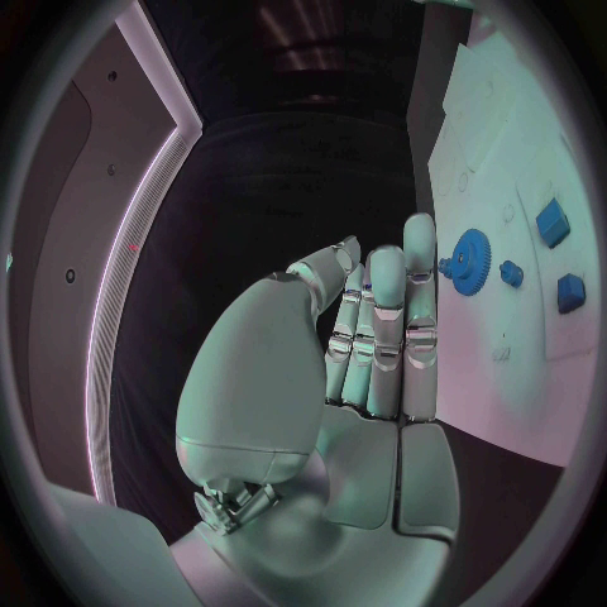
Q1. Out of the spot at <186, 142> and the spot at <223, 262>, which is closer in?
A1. The spot at <223, 262>.

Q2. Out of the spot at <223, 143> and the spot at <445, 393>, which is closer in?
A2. The spot at <445, 393>.

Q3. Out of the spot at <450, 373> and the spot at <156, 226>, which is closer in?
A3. The spot at <450, 373>.

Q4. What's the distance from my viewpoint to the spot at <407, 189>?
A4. 67.5 centimeters.

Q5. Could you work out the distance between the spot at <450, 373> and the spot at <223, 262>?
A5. 83.9 centimeters.

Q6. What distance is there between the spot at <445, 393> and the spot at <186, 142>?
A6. 197.7 centimeters.

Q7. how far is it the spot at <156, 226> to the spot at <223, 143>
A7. 70.5 centimeters.

